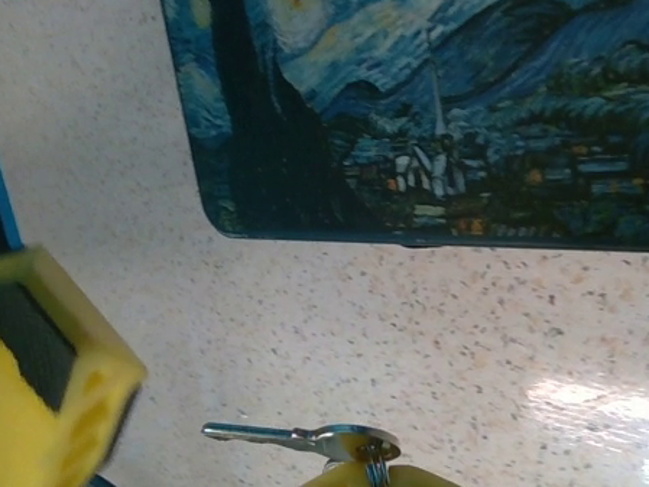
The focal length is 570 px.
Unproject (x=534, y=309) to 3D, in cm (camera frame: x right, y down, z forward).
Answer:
(7.5, 2.4, 19.6)

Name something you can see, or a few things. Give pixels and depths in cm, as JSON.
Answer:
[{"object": "swirl-painted blue-and-yellow tin", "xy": [518, 90], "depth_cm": 10.7}, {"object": "speckled table", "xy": [562, 353], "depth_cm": 19.1}]

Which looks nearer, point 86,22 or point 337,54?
point 337,54

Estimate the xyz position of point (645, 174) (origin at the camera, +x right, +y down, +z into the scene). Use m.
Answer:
(0.055, -0.012, 0.093)

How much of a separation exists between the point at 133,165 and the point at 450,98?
30.4cm

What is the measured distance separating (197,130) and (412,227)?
8.8 centimetres

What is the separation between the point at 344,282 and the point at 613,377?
0.124 m

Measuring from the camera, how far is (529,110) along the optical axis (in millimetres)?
106

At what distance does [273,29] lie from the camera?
0.495 ft

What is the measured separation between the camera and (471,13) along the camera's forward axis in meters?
0.110

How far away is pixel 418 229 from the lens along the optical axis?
5.17 inches

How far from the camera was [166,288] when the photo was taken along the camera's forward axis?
1.281 ft

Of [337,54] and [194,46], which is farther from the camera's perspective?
[194,46]

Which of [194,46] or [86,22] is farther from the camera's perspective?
[86,22]

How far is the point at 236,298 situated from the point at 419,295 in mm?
135

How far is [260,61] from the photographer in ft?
0.517

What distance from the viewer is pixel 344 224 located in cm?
14.9

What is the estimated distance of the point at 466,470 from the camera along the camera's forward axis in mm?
234
